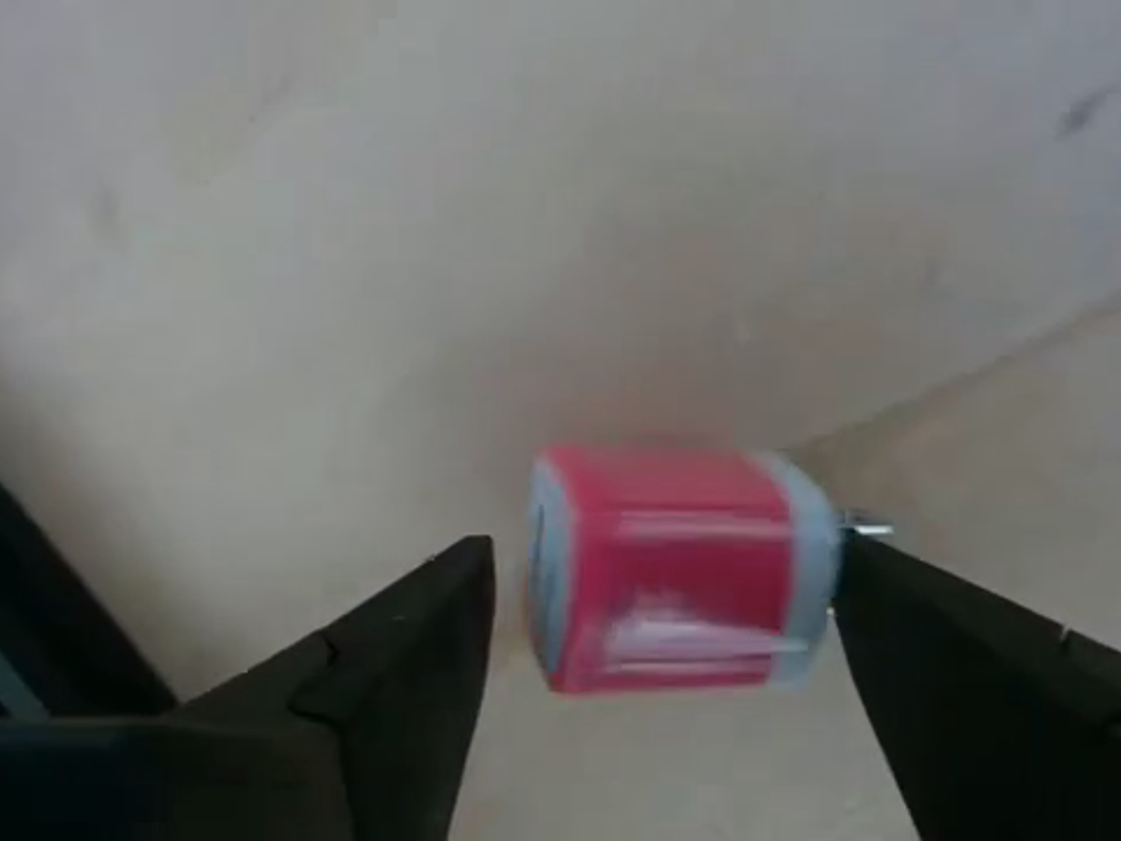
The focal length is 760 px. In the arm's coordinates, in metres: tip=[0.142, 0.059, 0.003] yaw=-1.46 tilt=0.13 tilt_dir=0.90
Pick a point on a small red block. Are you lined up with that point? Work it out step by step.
Small red block: pixel (680, 568)
Spot straight below the gripper: (660, 562)
Error right in the image ≈ 0.003 m
Error up in the image ≈ 0.006 m
Image right, in the arm's axes = (cos(yaw), sin(yaw)) = (cos(-1.46), sin(-1.46)) = (0.111, -0.994)
Image up, in the arm's axes = (-sin(yaw), cos(yaw)) = (0.994, 0.111)
Move = error right × image right + error up × image up = 0.003 × (0.111, -0.994) + 0.006 × (0.994, 0.111) = (0.006, -0.002) m
Target = tip + move = (0.142, 0.059) + (0.006, -0.002) = (0.148, 0.057) m
Length of the move = √(0.006² + (-0.002)²) = 0.006 m
Lined up (within 0.02 m)? 0.006 < 0.02, so yes
